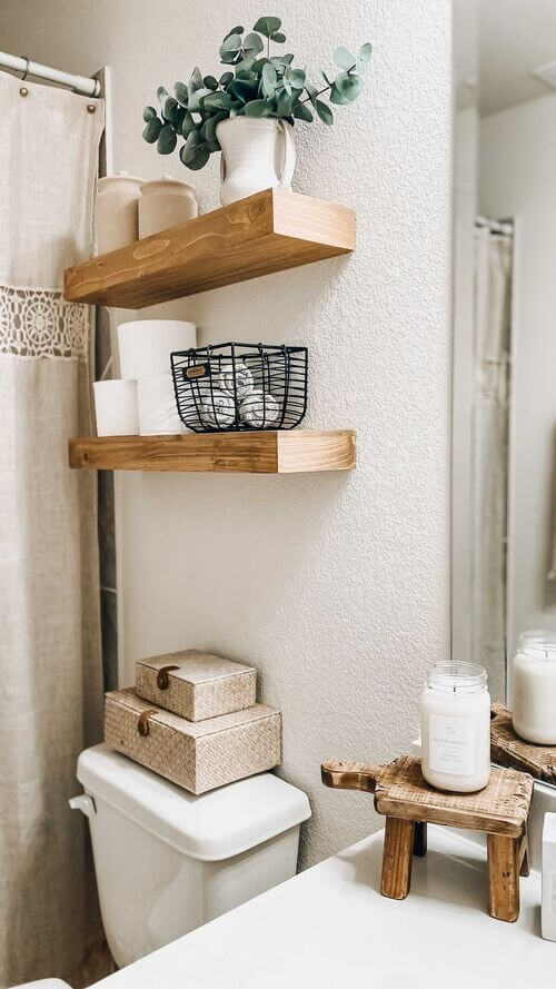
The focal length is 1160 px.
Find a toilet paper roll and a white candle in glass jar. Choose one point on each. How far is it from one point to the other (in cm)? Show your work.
Toilet paper roll: pixel (152, 345), depth ≈ 187.5 cm
White candle in glass jar: pixel (456, 728), depth ≈ 139.7 cm
Difference in the image plane ≈ 67.1 cm
Depth difference = 187.5 - 139.7 = 47.8 cm
Total distance = √(difference in the image plane² + depth difference²) = √(67.1² + 47.8²) = 82.4 cm
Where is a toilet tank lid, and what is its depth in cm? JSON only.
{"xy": [192, 813], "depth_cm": 168.6}
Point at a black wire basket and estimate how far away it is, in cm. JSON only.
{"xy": [240, 386], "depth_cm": 166.8}
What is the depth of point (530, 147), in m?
1.43
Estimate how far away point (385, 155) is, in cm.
162.5
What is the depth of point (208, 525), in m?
1.98
